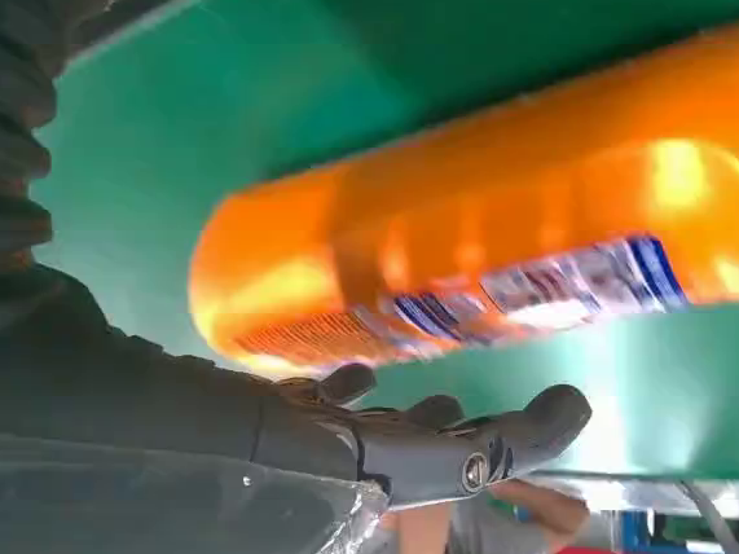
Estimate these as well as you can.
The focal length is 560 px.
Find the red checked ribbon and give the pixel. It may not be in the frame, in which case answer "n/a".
n/a

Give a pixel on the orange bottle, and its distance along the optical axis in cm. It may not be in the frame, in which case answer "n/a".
[611, 209], 13.4 cm

